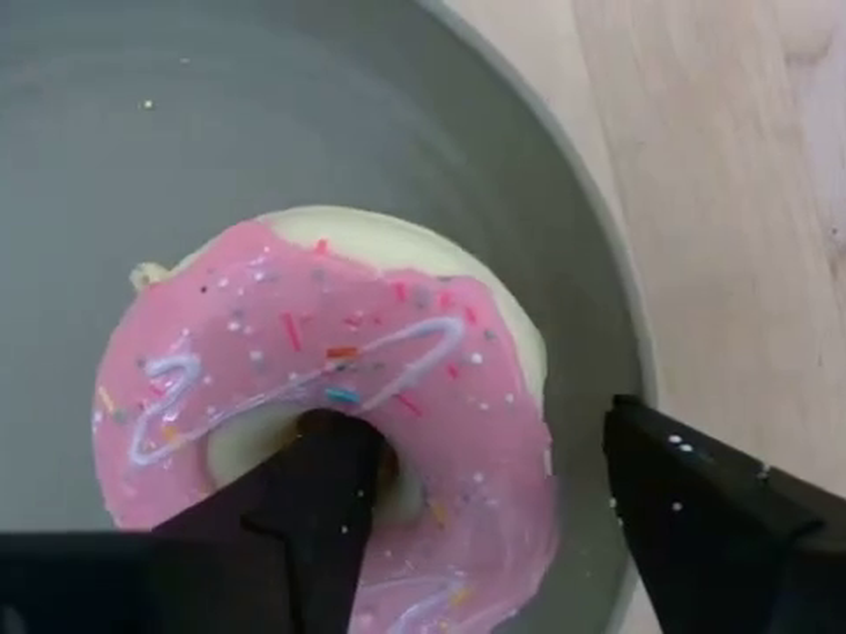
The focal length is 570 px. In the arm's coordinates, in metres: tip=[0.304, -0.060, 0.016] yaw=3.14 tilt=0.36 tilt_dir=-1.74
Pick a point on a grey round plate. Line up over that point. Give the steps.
Grey round plate: pixel (29, 159)
Where the gripper would land: (492, 417)
Offset right in the picture ≈ -0.094 m
Offset up in the picture ≈ 0.051 m
Picture right, in the arm's axes = (cos(yaw), sin(yaw)) = (cos(3.14), sin(3.14)) = (-1.000, 0.002)
Picture up, in the arm's axes = (-sin(yaw), cos(yaw)) = (-0.002, -1.000)
Move = offset right × picture right + offset up × picture up = -0.094 × (-1.000, 0.002) + 0.051 × (-0.002, -1.000) = (0.094, -0.051) m
Goal = tip + move = (0.304, -0.060) + (0.094, -0.051) = (0.398, -0.111) m
Length of the move = √(0.094² + (-0.051)²) = 0.107 m
Lined up before the move (within 0.02 m)? 0.107 ≥ 0.02, so no
